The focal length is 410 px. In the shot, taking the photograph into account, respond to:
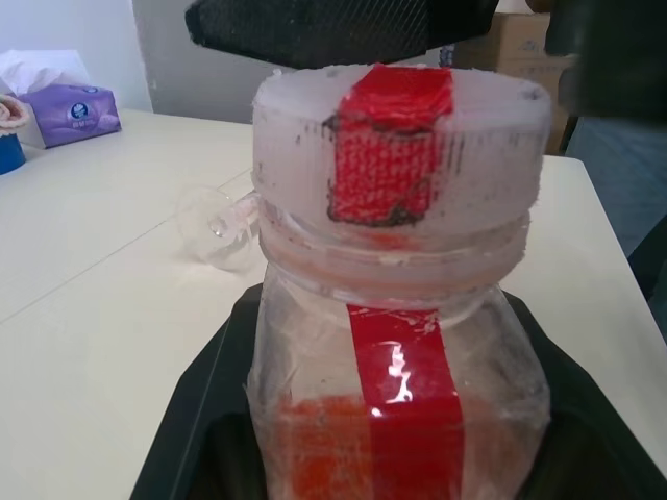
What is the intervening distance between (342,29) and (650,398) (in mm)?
241

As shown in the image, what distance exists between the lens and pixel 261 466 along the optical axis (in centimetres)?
6.1

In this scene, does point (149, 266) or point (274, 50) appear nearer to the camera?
point (274, 50)

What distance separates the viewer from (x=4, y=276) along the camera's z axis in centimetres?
30.2

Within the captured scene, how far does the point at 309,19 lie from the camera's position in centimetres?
7.6

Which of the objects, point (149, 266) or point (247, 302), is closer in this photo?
point (247, 302)

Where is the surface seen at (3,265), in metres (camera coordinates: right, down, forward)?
(-0.257, 0.010, 0.315)

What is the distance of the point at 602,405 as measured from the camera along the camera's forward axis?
6.3 centimetres

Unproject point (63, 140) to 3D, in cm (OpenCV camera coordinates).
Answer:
(-37.9, -15.8, 56.6)

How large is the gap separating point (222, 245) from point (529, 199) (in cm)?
28.5

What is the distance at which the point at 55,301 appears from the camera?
0.278 meters

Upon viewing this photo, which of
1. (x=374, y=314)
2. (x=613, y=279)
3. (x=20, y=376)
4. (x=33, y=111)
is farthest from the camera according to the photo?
(x=33, y=111)

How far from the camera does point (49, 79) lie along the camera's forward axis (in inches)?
22.35

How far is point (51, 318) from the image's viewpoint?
0.263m

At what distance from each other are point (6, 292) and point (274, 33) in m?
0.312

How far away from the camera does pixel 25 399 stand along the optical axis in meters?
0.208

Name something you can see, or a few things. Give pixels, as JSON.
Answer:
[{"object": "orange drink", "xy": [334, 448]}]

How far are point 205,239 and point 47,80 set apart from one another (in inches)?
17.65
